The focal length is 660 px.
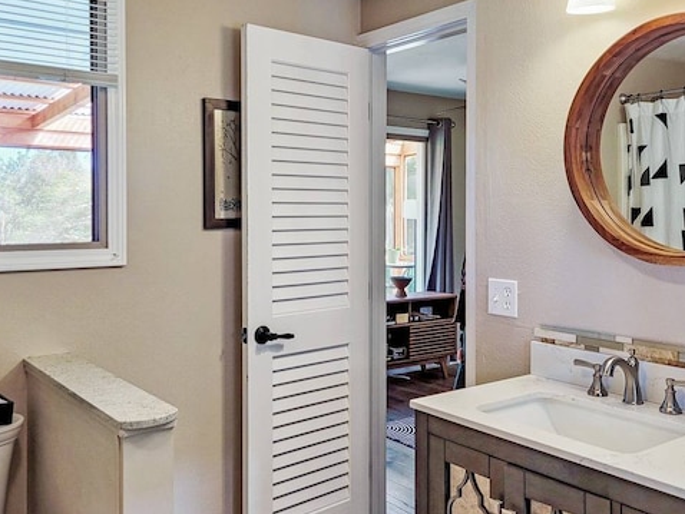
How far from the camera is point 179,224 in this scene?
8.04ft

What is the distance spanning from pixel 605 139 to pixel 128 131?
1.58 metres

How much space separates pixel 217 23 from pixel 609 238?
5.34 feet

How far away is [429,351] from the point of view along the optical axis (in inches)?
220

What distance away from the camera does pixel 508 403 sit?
1.85 meters

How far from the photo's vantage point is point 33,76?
2122 millimetres

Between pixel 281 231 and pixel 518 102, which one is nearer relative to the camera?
pixel 518 102

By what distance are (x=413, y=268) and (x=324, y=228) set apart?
3768mm

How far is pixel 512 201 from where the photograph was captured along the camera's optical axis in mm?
2179

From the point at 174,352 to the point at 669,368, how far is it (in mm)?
1656

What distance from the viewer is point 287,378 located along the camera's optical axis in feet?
8.46

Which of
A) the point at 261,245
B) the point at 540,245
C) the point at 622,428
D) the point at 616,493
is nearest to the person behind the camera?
the point at 616,493

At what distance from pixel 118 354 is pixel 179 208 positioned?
1.86 feet

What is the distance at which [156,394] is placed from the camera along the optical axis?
7.99 feet

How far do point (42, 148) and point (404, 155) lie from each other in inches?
176

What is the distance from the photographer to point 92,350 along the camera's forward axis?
7.49ft

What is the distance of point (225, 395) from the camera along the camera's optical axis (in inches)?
102

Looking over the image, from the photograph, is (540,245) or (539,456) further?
(540,245)

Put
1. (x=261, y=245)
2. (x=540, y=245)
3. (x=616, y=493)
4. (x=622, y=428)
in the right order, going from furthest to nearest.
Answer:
(x=261, y=245) → (x=540, y=245) → (x=622, y=428) → (x=616, y=493)

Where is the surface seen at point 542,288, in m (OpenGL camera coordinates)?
(0.64, -0.10, -2.10)

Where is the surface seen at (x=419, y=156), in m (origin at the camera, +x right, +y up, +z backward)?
(0.73, 0.95, -6.21)

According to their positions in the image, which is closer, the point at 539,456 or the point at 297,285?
the point at 539,456

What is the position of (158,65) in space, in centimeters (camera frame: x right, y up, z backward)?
(-66, 69, -237)
